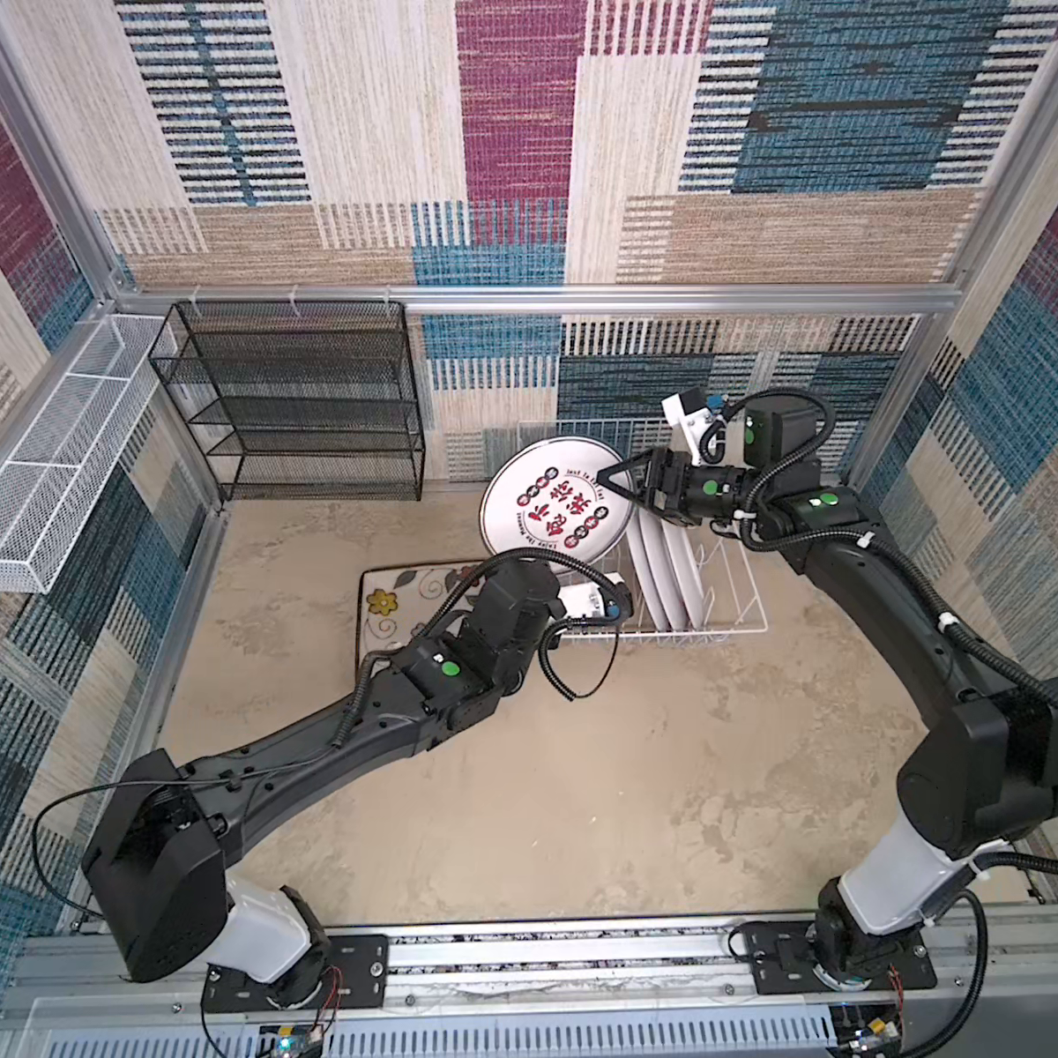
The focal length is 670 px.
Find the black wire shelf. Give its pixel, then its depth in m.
(298, 400), 1.121 m
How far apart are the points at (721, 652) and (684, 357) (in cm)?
47.3
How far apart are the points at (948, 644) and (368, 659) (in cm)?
44.4
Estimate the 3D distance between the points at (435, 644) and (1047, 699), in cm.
44.2
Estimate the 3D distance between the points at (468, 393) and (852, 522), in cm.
69.5
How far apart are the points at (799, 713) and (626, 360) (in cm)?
59.6
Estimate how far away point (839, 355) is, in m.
1.07
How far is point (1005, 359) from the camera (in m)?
0.88
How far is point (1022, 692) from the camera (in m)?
0.47
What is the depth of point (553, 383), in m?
1.11
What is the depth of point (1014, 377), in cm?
87.0
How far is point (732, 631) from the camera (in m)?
1.00
